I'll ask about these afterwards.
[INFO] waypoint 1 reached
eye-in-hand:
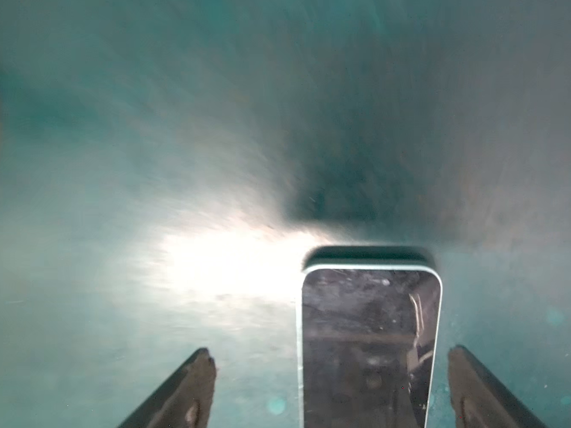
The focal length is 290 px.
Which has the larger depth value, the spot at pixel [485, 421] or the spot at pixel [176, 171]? spot at pixel [176, 171]
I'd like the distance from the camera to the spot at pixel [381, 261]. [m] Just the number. 0.140
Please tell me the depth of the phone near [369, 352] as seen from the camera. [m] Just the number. 0.150
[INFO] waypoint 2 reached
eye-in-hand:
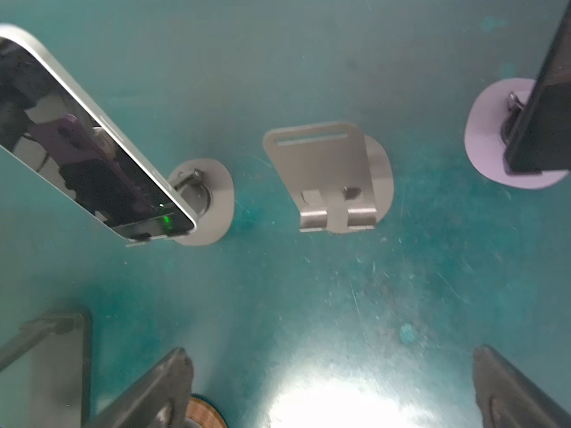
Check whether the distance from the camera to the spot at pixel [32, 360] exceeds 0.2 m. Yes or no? yes
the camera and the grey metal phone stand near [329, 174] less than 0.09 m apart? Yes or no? no
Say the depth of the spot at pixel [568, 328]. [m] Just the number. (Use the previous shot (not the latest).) 0.136
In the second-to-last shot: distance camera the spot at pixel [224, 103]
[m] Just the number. 0.134
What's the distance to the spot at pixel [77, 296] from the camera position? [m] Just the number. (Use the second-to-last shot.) 0.176
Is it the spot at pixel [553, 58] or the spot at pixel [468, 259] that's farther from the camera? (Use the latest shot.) spot at pixel [468, 259]
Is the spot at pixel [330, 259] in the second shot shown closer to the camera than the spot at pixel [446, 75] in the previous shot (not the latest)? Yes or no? no
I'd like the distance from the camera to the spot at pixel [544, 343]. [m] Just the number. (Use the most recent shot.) 0.190
